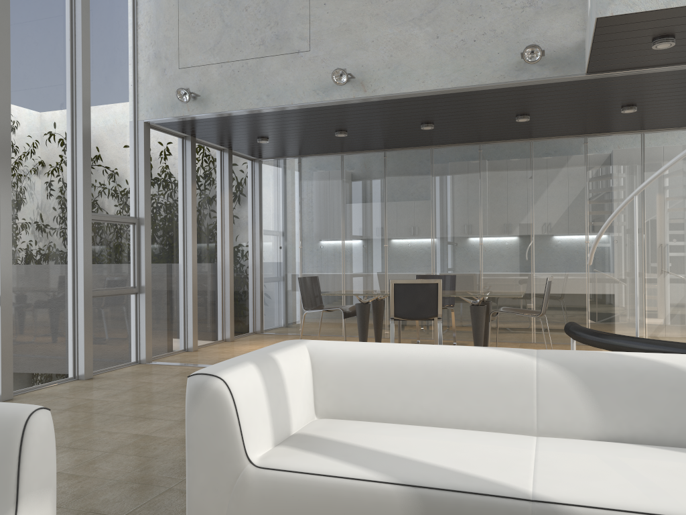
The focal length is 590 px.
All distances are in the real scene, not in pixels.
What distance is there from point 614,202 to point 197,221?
17.6ft

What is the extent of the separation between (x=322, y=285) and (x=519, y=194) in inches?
121

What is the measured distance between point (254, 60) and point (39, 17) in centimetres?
198

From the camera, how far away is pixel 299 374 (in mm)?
2791

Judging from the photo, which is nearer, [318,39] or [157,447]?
[157,447]

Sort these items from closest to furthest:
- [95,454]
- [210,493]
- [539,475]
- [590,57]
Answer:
[539,475] → [210,493] → [95,454] → [590,57]

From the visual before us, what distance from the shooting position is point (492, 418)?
259 cm

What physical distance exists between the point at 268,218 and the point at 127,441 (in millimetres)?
5691

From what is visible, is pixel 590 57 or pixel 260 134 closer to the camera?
pixel 590 57

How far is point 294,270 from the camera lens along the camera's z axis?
8.97 meters

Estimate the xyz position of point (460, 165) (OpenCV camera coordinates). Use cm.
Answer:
(161, -127, 816)

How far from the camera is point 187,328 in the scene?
24.5 feet

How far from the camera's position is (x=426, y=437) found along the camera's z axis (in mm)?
2468

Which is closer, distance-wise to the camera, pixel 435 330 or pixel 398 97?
pixel 398 97

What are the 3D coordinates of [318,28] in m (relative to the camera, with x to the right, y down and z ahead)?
(-0.24, -2.27, 5.89)

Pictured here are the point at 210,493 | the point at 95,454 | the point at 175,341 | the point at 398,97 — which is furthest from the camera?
the point at 175,341

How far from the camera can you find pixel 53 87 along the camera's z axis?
5.54 metres

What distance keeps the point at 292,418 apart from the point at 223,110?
14.4 ft

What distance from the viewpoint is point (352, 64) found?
5775 mm

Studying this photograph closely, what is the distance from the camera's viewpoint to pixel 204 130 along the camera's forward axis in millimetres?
7110

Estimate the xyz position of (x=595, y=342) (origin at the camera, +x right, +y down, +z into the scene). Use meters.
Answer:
(1.45, 0.49, 3.41)

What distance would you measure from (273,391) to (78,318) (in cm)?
393

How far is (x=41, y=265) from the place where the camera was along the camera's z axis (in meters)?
5.39
